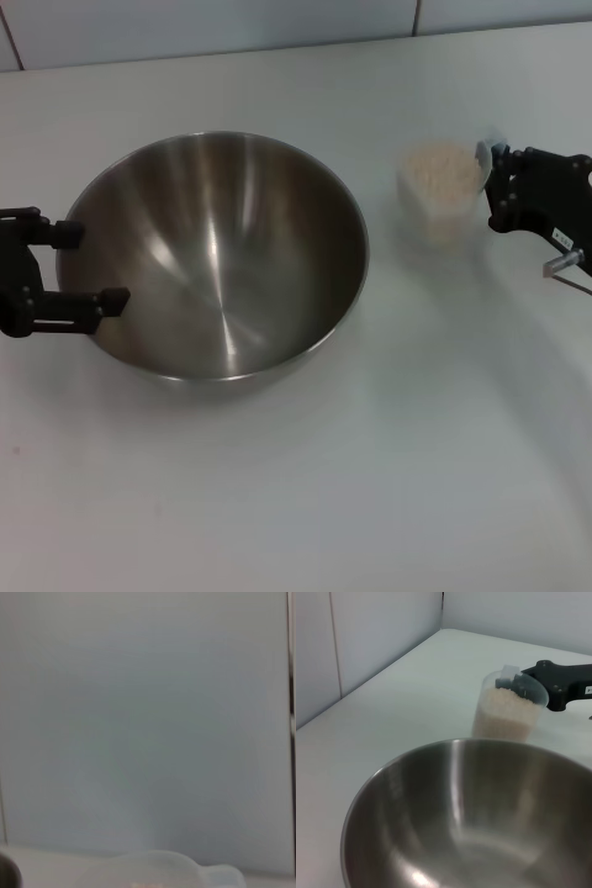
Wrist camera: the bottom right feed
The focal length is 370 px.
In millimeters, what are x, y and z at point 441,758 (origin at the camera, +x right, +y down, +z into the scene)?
(-2, 17, 342)

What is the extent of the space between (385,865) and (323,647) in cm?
31.9

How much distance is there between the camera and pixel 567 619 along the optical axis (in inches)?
29.32

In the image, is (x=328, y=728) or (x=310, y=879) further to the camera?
(x=328, y=728)

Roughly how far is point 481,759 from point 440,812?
2.47 inches

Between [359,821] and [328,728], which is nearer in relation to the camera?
[359,821]

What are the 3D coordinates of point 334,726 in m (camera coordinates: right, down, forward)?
(-0.150, -0.018, 0.507)

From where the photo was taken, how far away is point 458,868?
0.337m

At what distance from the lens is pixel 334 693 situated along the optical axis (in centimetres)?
55.2

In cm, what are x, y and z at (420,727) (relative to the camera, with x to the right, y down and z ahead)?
(-3.3, -1.8, 51.8)

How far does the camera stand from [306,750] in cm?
46.2

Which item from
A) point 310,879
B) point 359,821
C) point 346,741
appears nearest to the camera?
point 359,821

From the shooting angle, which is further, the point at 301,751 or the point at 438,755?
the point at 301,751

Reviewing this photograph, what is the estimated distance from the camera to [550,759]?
1.126ft

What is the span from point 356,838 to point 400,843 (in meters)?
0.064

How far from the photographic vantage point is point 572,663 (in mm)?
711

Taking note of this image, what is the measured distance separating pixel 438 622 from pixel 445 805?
58.4 centimetres

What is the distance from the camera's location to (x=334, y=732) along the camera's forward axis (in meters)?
0.496

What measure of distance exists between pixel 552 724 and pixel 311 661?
1.115 ft

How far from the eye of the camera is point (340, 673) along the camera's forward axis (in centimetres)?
55.2

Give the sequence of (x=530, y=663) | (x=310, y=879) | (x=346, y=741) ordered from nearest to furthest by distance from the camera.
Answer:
(x=310, y=879) → (x=346, y=741) → (x=530, y=663)

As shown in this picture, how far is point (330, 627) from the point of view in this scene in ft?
1.645

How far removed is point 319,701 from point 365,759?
0.133 meters
